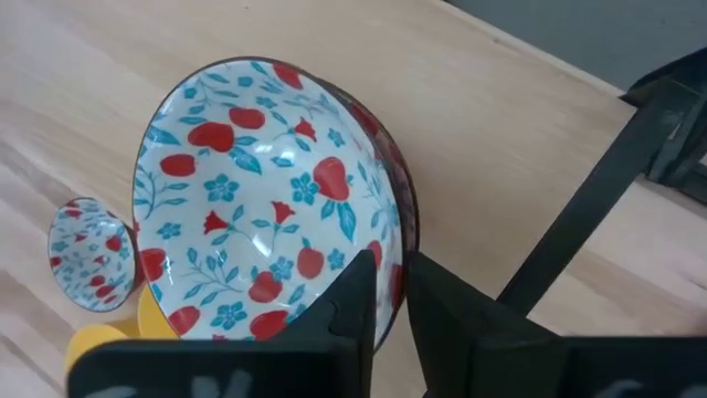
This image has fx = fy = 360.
In this photo, does the point at x=120, y=272 lie less than 20 cm from the point the shot was taken from?
nope

Tell me: the point at x=685, y=307 or the point at x=347, y=323, which is nearer the camera?
Closer: the point at x=347, y=323

Compute the depth of the point at x=198, y=134 in camera coordinates. Give it in cm.
Close to 14.9 cm.

distance from camera to the point at x=380, y=25 (cm)?
17.6 cm, roughly.

